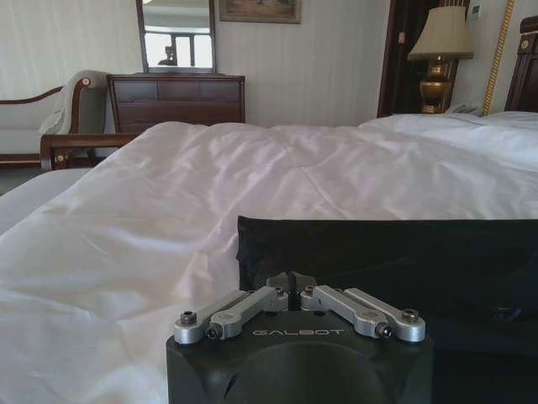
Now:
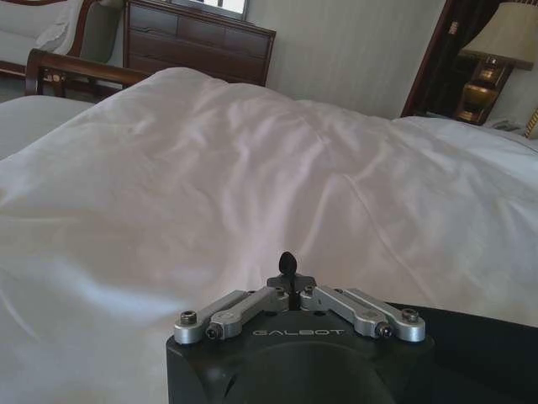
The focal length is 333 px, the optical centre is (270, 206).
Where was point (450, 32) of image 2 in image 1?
[400, 41]
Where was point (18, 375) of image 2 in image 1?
[105, 269]
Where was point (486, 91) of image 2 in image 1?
[439, 84]
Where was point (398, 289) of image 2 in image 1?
[329, 219]
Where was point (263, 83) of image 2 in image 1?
[242, 121]
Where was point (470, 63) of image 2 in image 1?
[424, 64]
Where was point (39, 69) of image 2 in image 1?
[50, 149]
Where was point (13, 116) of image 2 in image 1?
[38, 189]
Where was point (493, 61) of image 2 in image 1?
[439, 58]
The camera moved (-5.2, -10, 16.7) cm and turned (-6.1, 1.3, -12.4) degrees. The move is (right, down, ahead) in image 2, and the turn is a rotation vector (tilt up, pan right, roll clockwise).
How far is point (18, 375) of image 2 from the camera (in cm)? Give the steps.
In image 1: (105, 269)
Lens distortion: small
With the camera's turn undone = (105, 269) rotated by (6.1, -1.3, 12.4) degrees = (91, 196)
Parallax in y = 196 − 375 = -179 px
Pixels from centre = 196 − 206 = -10 px
Depth = (focal length × move down − pixels from centre × move ahead) ÷ parallax = (333 × (-10) − (-10) × 16.7) ÷ (-179) = (-3330 − (-167)) ÷ (-179) = -3163 ÷ (-179) = 17.7 cm
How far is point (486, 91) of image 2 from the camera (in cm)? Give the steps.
In image 1: (439, 84)
Lens distortion: small
With the camera's turn undone = (439, 84) rotated by (6.1, -1.3, 12.4) degrees = (463, 84)
Parallax in x = 463 − 486 = -23 px
Pixels from centre = 463 − 270 = 193 px
Depth = (focal length × move right − pixels from centre × move ahead) ÷ parallax = (333 × (-5.2) − 193 × 16.7) ÷ (-23) = (-1731.6 − 3223.1) ÷ (-23) = -4954.7 ÷ (-23) = 215.4 cm
